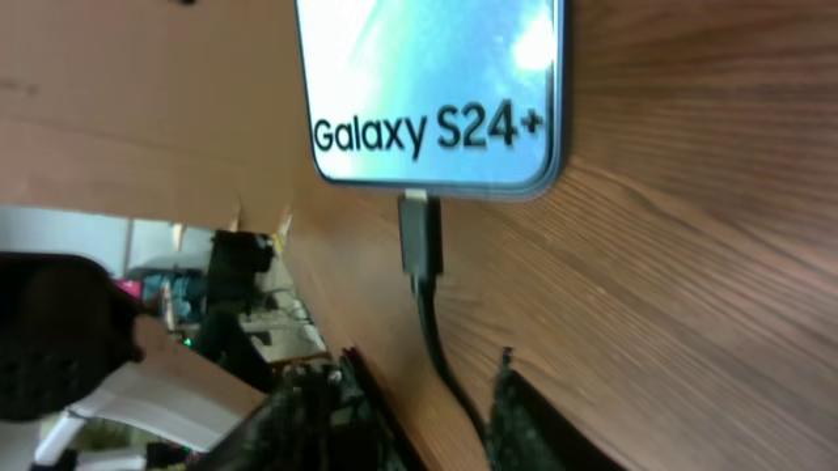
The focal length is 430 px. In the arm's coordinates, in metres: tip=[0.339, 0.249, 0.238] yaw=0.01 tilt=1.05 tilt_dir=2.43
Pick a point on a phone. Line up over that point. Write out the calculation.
Phone: at (435, 72)
Going straight down, the gripper lands at: (759, 343)
Offset right in the picture ≈ 0.018 m, ignoring height (the point only appears left of the landing spot because of the viewpoint)
Offset up in the picture ≈ 0.066 m
Picture right, in the arm's axes = (cos(yaw), sin(yaw)) = (cos(0.01), sin(0.01)) = (1.000, 0.010)
Picture up, in the arm's axes = (-sin(yaw), cos(yaw)) = (-0.010, 1.000)
Move = offset right · picture right + offset up · picture up = 0.018 · (1.000, 0.010) + 0.066 · (-0.010, 1.000) = (0.017, 0.066) m
New position = tip + move = (0.339, 0.249) + (0.017, 0.066) = (0.356, 0.315) m
Length of the move = √(0.017² + 0.066²) = 0.068 m
Lined up before moving (within 0.02 m)? 0.068 ≥ 0.02, so no
